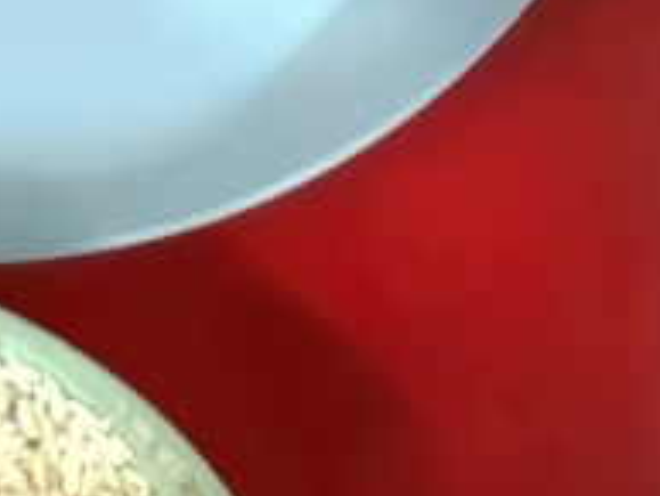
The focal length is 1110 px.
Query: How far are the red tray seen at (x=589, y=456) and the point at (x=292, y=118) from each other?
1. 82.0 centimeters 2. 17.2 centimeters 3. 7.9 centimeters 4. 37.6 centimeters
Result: 3. 7.9 centimeters
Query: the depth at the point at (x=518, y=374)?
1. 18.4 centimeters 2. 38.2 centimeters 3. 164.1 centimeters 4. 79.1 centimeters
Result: 1. 18.4 centimeters
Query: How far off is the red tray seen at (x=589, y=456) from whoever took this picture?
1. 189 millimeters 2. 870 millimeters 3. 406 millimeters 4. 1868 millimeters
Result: 1. 189 millimeters
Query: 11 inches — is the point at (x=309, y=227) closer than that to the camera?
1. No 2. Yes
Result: 2. Yes
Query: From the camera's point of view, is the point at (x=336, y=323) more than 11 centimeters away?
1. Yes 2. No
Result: 1. Yes
